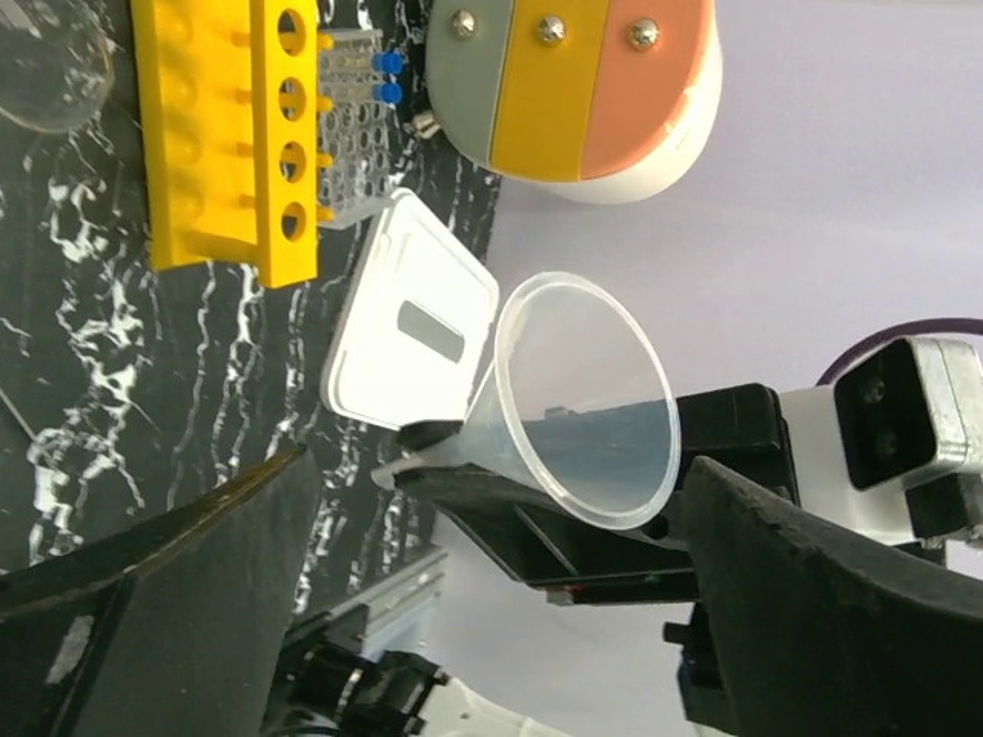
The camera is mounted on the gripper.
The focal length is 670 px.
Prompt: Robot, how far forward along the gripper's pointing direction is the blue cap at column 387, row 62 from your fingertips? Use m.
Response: about 0.34 m

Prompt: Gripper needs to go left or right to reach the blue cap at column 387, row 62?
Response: left

